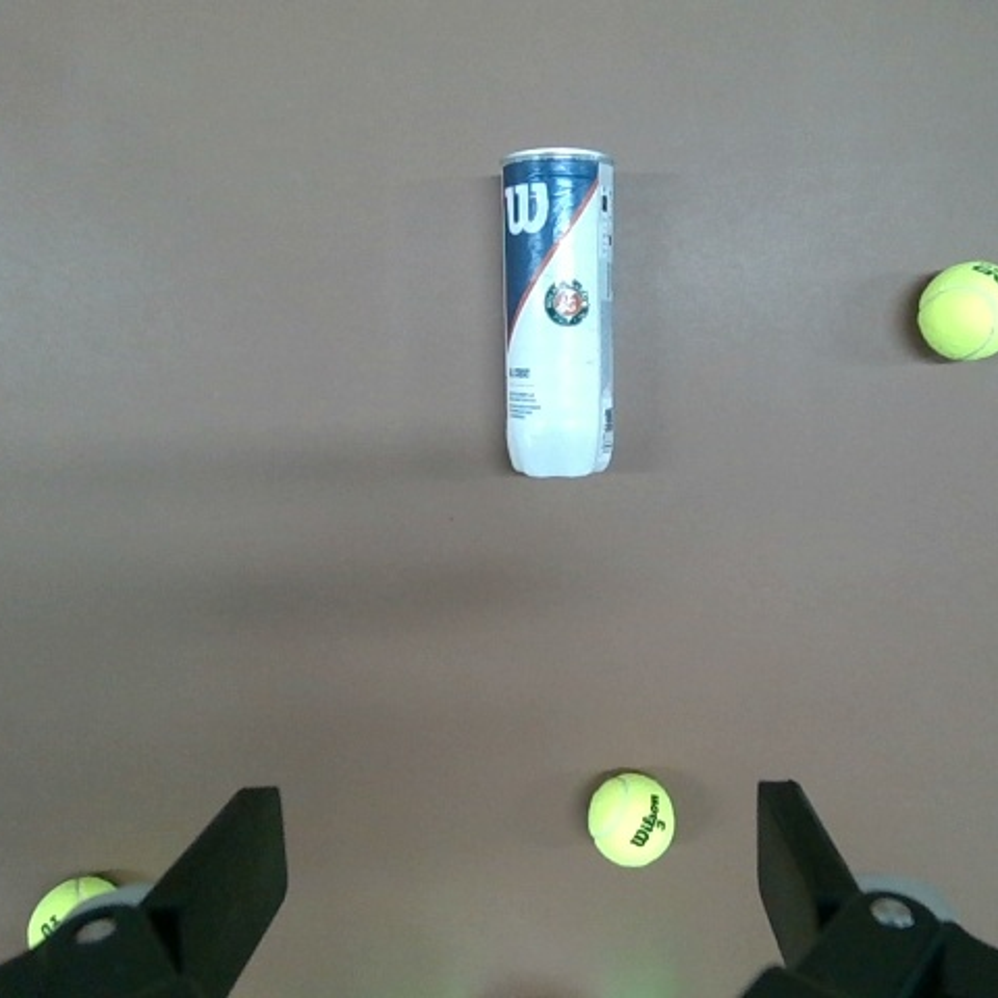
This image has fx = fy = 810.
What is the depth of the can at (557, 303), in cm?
51.3
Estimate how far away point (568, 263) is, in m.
0.51
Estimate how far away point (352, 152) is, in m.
0.57
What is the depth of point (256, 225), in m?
0.58
